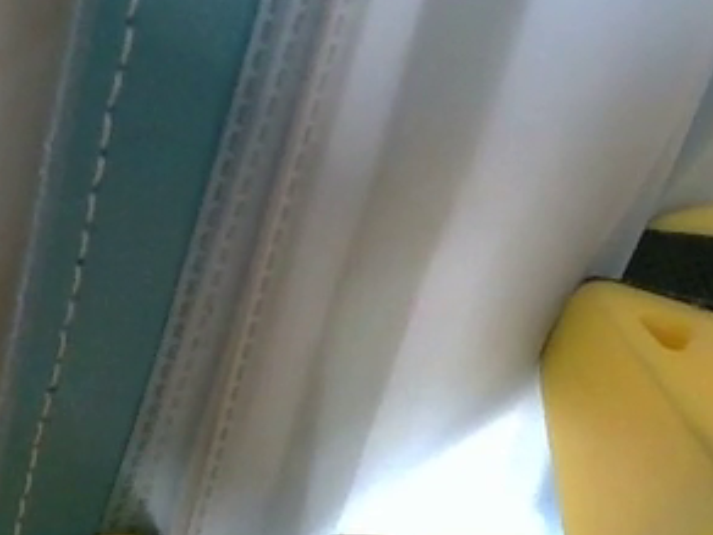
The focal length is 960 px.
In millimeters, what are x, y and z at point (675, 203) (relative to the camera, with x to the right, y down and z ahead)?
(40, -8, 128)

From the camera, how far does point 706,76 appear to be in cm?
11.7

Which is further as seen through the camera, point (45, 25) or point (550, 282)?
point (550, 282)

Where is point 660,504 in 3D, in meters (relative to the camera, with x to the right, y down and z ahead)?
(0.028, 0.022, 0.093)

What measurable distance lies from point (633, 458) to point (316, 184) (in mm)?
45

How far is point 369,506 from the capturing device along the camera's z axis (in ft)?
0.362

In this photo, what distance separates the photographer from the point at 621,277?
12.9 centimetres

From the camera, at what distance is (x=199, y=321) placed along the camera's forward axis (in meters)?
0.079

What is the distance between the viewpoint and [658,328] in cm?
10.6

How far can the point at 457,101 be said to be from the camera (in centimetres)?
8.5

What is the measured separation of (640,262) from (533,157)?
0.119 feet

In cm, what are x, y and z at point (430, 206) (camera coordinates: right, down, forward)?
(0.7, -0.6, 9.0)

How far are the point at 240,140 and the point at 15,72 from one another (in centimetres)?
1.7

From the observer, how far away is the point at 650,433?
0.096m

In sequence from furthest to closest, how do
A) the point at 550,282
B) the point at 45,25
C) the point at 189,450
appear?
the point at 550,282 > the point at 189,450 > the point at 45,25

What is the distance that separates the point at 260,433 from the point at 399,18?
40 millimetres

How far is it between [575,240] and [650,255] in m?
0.018

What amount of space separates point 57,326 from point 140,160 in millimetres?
15

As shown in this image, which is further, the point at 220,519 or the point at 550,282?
the point at 550,282

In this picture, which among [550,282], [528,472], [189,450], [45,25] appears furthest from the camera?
[528,472]

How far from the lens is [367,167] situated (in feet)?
0.264

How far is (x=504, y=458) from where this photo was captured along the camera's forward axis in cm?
12.9

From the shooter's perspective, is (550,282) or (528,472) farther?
(528,472)
